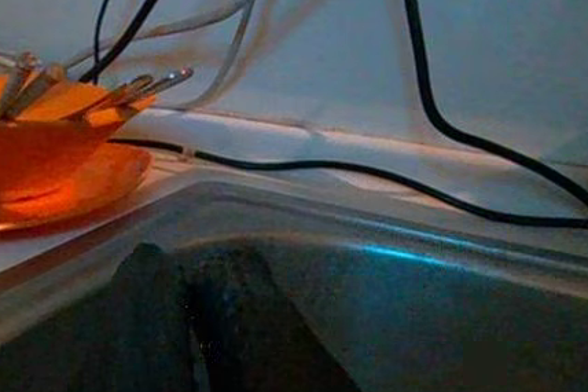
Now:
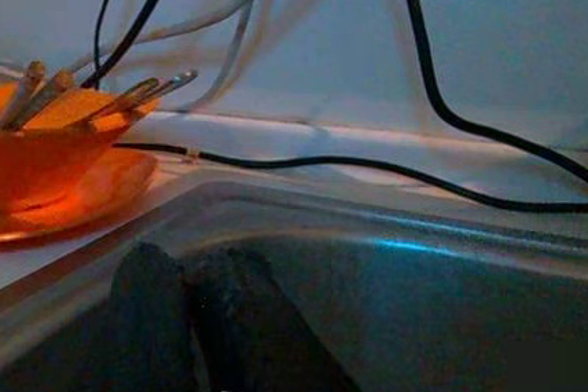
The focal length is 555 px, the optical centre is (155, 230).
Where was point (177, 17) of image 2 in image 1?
[178, 15]
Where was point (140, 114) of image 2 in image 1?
[135, 110]
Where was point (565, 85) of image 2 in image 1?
[561, 100]
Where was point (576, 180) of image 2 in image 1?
[568, 196]
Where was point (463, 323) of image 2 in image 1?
[450, 333]
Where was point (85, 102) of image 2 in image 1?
[81, 96]
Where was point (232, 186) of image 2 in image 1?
[227, 186]
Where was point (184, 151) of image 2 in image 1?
[180, 150]
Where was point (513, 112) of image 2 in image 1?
[509, 124]
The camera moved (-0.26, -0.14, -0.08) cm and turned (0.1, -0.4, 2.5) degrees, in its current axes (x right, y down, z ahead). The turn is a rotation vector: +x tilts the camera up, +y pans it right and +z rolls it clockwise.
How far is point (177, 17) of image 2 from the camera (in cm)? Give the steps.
Match in image 1: (178, 15)
Lens distortion: small
Corrected for the turn = (178, 15) rotated by (-0.1, 0.4, -2.5) degrees = (172, 15)
Parallax in x = 172 - 177 = -5 px, too small to triangulate
Depth by eye ~ 43.4 cm
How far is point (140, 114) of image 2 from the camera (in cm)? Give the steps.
Match in image 1: (135, 110)
Lens distortion: small
Corrected for the turn = (135, 110) rotated by (-0.1, 0.4, -2.5) degrees = (134, 112)
Parallax in x = 134 - 140 = -6 px, too small to triangulate
Depth by eye ~ 31.7 cm
